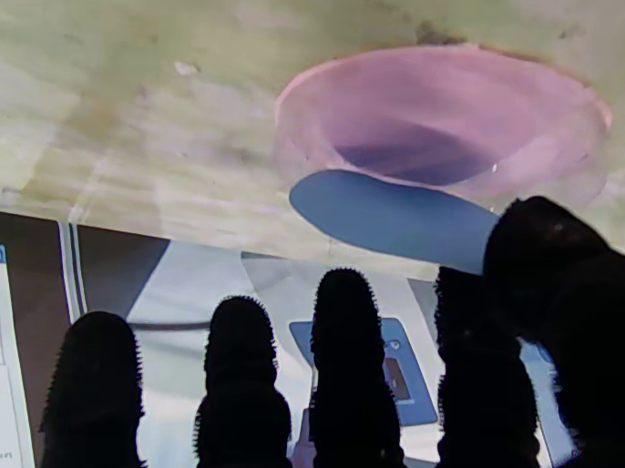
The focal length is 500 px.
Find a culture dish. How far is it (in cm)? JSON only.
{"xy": [444, 118], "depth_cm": 12.7}
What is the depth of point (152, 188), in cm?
22.4
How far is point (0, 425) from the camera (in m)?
0.354
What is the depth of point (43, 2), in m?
0.098
